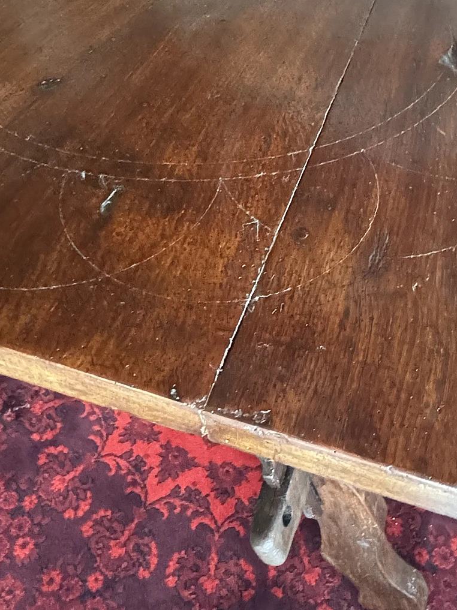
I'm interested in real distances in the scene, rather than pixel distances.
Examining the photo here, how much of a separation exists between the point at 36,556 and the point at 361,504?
2.33 feet

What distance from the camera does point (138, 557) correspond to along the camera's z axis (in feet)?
4.45

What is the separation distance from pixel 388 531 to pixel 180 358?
0.85m

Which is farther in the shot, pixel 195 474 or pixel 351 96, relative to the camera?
pixel 195 474

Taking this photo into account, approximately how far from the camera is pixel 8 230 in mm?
845

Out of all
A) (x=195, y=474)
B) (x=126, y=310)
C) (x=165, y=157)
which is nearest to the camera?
(x=126, y=310)

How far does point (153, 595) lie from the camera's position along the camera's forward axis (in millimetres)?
1304

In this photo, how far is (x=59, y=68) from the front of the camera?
3.70ft

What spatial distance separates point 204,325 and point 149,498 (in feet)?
2.70

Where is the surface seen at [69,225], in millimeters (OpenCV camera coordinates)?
(-207, -105, 847)

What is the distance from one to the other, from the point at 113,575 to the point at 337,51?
1090 mm

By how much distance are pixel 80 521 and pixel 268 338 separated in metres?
0.88

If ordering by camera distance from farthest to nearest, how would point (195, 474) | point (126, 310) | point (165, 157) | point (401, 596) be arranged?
point (195, 474) → point (401, 596) → point (165, 157) → point (126, 310)

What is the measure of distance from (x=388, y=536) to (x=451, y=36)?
991 millimetres

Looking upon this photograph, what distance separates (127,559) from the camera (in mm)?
1356

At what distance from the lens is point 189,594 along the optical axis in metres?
1.30

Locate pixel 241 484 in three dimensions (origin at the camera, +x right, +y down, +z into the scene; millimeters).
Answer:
(31, 382, 1449)

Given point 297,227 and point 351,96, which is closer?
point 297,227

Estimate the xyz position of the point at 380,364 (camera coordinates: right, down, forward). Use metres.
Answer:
(0.16, 0.06, 0.68)

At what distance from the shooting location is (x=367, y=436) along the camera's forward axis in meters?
0.64

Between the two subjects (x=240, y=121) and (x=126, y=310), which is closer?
(x=126, y=310)

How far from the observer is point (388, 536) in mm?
1347

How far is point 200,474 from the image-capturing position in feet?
4.85
